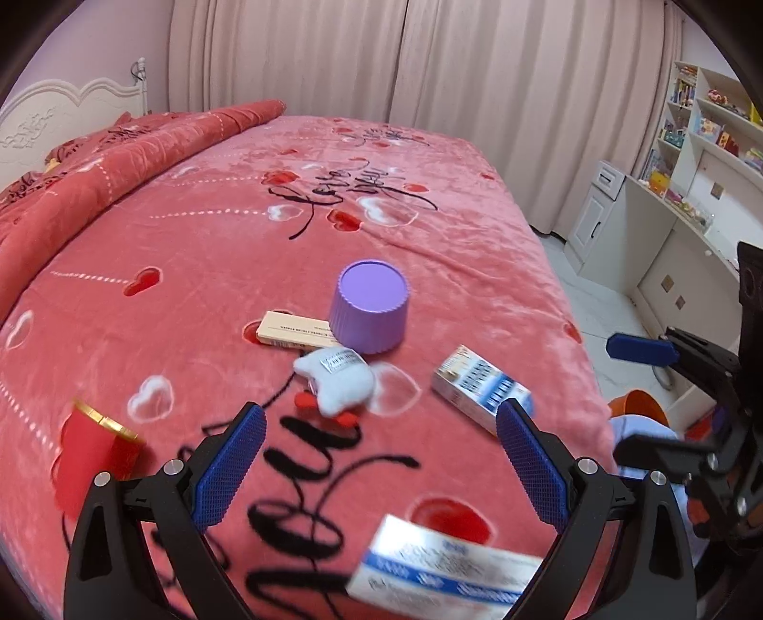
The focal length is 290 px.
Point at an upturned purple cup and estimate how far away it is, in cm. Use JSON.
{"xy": [372, 305], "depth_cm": 20.4}
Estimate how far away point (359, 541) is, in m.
0.147
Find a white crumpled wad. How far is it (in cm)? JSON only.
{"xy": [336, 382], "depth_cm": 19.3}
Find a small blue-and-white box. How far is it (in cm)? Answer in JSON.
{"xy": [482, 389], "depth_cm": 20.0}
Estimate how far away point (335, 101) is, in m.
1.300
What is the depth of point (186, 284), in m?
0.283
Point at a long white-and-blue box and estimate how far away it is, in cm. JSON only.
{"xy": [444, 575], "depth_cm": 11.9}
